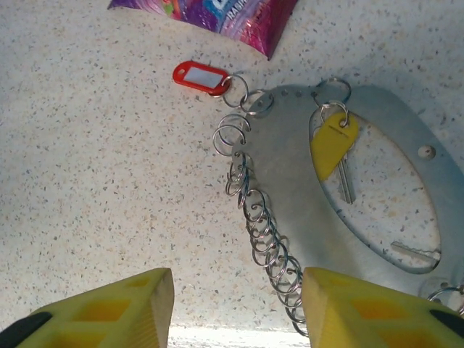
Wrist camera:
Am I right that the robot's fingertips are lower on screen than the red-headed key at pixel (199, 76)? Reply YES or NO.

YES

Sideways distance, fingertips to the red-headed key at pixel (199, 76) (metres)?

left by 0.028 m

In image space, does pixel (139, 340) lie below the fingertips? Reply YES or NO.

YES

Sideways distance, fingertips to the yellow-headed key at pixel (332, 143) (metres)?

right by 0.061 m

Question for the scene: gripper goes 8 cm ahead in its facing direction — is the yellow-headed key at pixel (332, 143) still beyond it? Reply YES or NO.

YES

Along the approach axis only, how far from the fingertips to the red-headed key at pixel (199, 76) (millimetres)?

162 mm

